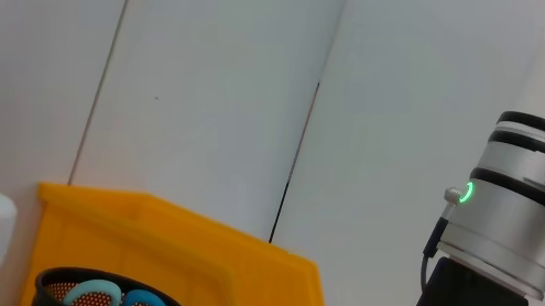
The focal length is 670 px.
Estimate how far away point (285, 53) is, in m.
0.803
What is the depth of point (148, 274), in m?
0.463
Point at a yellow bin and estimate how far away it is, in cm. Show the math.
Pixel: (251, 296)
Edge pixels: (32, 255), (323, 302)
Span in pixels = sqrt((323 - 32)**2 + (302 - 255)**2) = 295 px
Actual span ~ 23.1 cm
Depth = focal length * actual span / span in pixels = 670 * 23.1 / 295 = 52.5 cm
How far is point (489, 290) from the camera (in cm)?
36.5
